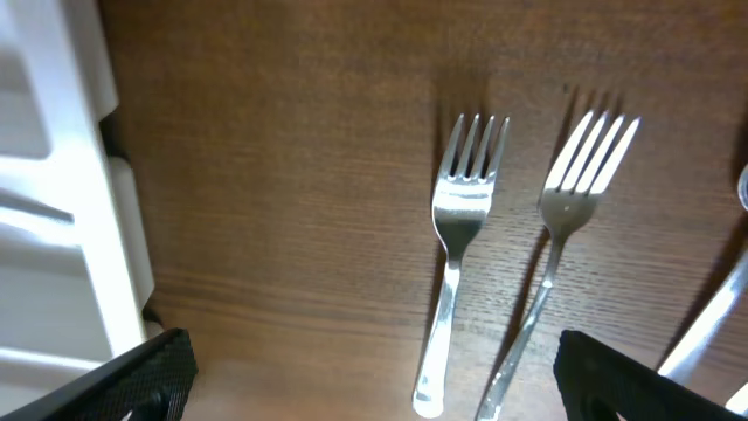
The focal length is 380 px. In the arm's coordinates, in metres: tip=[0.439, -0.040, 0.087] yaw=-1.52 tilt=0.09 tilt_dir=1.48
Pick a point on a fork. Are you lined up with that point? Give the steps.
Fork: pixel (569, 197)
Going straight down, the gripper lands at: (389, 202)
Offset right in the picture ≈ 0.081 m
Offset up in the picture ≈ 0.007 m
Picture right, in the arm's axes = (cos(yaw), sin(yaw)) = (cos(-1.52), sin(-1.52)) = (0.051, -0.999)
Picture up, in the arm's axes = (-sin(yaw), cos(yaw)) = (0.999, 0.051)
Move = offset right × picture right + offset up × picture up = 0.081 × (0.051, -0.999) + 0.007 × (0.999, 0.051) = (0.011, -0.081) m
Target = tip + move = (0.439, -0.040) + (0.011, -0.081) = (0.450, -0.121) m
Distance to move = √(0.011² + (-0.081)²) = 0.082 m
Lined up (within 0.02 m)? 0.082 ≥ 0.02, so no
